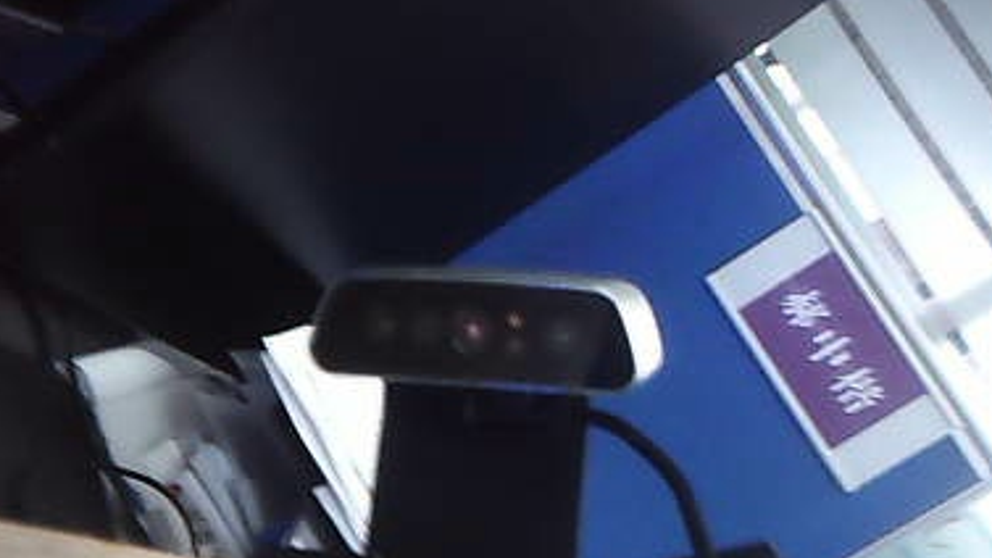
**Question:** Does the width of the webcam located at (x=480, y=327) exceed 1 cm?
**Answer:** Yes.

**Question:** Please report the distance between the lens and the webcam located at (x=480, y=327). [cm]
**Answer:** 26.3 cm.

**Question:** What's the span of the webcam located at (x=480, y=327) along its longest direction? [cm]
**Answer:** 7.7 cm.

